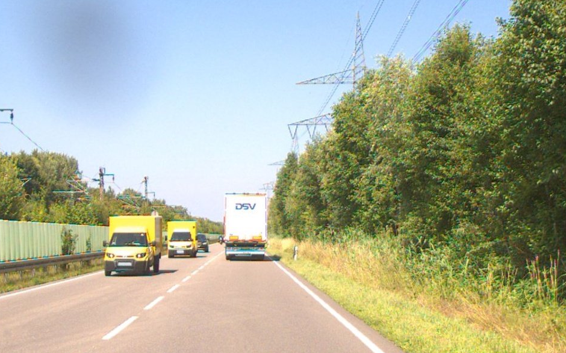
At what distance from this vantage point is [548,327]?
14.8 meters

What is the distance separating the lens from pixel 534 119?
21327 millimetres

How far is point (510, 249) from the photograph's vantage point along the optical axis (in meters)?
25.5

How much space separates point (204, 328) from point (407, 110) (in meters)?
17.0

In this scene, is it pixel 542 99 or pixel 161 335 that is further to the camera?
pixel 542 99

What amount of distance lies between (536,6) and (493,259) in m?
8.29

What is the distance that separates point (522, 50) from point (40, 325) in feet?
32.9

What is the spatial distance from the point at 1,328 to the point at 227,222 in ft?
138

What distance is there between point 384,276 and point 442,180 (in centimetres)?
494

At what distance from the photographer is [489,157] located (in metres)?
24.9

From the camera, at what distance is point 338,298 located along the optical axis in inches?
916

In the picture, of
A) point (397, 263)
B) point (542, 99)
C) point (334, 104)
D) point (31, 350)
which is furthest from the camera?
point (334, 104)

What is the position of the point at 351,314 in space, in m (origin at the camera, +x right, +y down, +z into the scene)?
(1.35, 2.57, 18.92)

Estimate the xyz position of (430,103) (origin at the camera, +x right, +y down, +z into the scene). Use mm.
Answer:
(4585, -2162, 30648)

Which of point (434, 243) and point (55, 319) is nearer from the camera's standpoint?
point (55, 319)

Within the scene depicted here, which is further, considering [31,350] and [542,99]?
[542,99]

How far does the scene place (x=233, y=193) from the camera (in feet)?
190

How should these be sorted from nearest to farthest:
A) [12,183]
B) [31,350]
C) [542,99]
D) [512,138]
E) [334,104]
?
1. [31,350]
2. [542,99]
3. [512,138]
4. [12,183]
5. [334,104]

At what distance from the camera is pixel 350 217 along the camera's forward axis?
184ft

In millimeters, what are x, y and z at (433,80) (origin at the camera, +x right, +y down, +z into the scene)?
(4727, -2867, 30808)

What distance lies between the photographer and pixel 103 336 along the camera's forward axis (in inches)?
573

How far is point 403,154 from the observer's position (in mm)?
33105

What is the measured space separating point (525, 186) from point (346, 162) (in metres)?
29.2
